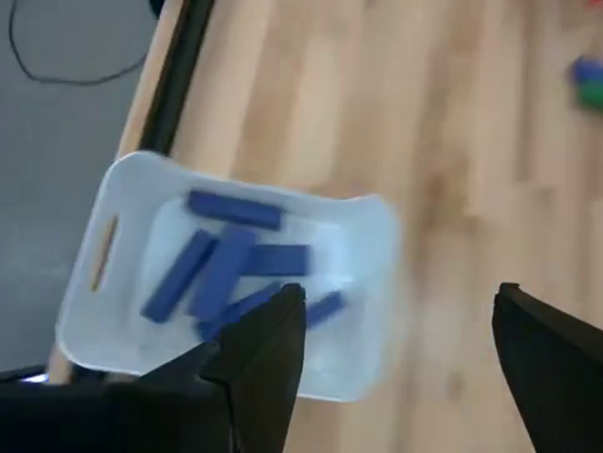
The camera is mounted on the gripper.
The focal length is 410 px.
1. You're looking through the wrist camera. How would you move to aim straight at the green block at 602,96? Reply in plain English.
Move 23.6 centimetres to the right and 4.3 centimetres up to align with the green block at 602,96.
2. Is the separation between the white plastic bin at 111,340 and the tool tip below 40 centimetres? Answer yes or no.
yes
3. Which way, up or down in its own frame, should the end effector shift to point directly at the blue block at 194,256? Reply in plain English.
For pointing at the blue block at 194,256, the required vertical shift in the gripper frame is down.
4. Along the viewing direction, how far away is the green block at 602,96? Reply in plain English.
Maybe 41.9 centimetres.
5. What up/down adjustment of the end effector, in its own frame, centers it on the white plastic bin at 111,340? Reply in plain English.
The gripper's vertical error to the white plastic bin at 111,340, expressed in its own frame, is 10.2 centimetres down.
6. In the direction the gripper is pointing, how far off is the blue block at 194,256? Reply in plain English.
Approximately 18.4 centimetres.
